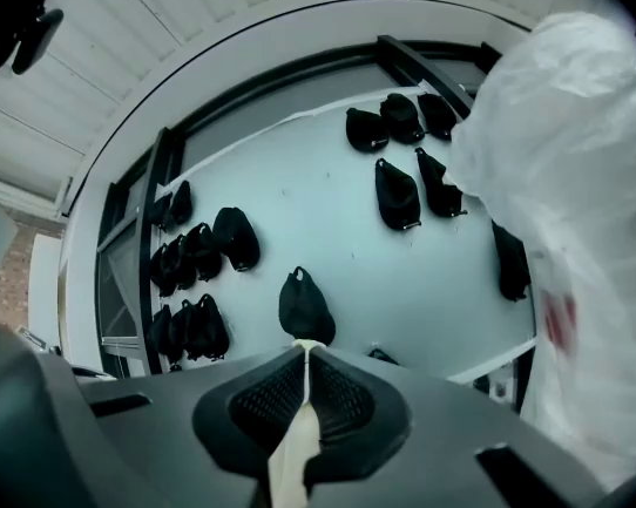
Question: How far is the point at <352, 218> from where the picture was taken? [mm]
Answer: Around 592 mm.

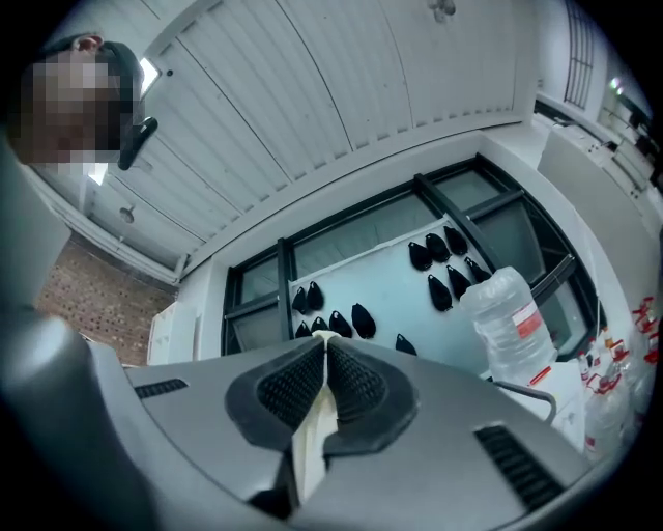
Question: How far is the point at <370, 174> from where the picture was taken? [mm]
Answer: Around 1384 mm.

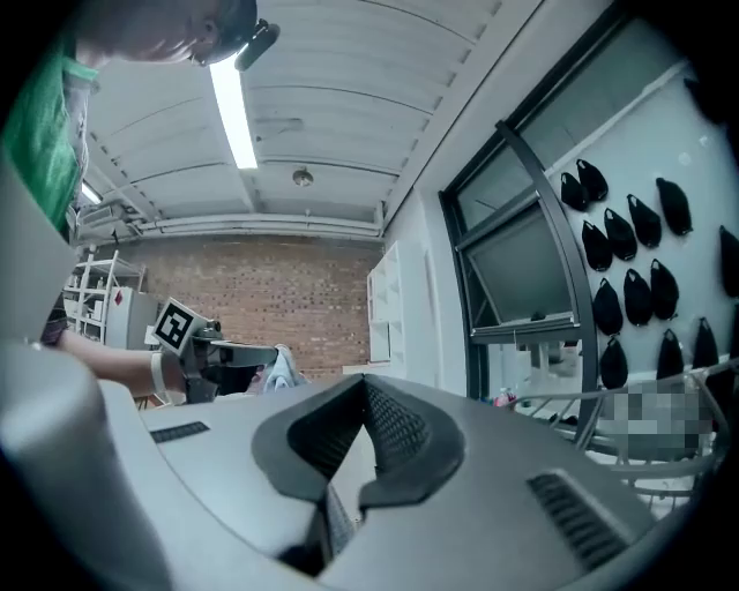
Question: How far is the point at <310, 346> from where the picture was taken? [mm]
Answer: Around 2104 mm.

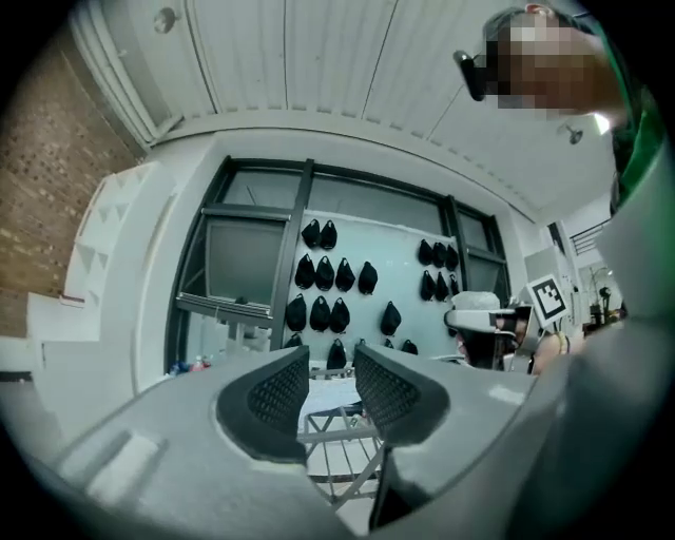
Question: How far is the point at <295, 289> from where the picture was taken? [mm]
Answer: Around 1203 mm.

